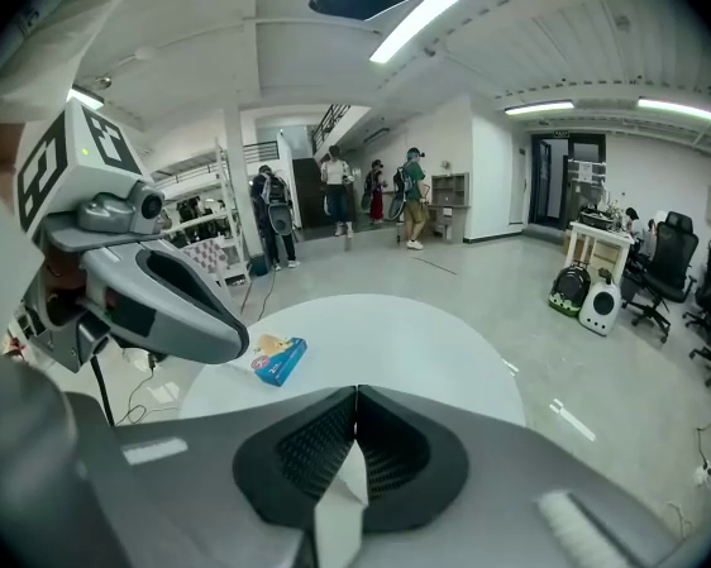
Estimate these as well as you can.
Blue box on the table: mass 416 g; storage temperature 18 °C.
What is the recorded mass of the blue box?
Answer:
416 g
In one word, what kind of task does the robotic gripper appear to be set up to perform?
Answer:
Manipulation
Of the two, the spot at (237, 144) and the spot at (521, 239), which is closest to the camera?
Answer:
The spot at (237, 144) sits closer.
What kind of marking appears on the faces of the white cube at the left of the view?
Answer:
Black-and-white square fiducial patterns
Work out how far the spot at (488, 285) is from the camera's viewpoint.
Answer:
Its depth is about 1.73 meters.
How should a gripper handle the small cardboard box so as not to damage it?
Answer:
It should grasp the box gently by its opposite sides, using only enough force to lift it without crushing the cardboard.
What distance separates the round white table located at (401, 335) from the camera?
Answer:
Estimated at 0.32 meters.
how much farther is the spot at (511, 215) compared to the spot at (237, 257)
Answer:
Roughly 0.81 meters.
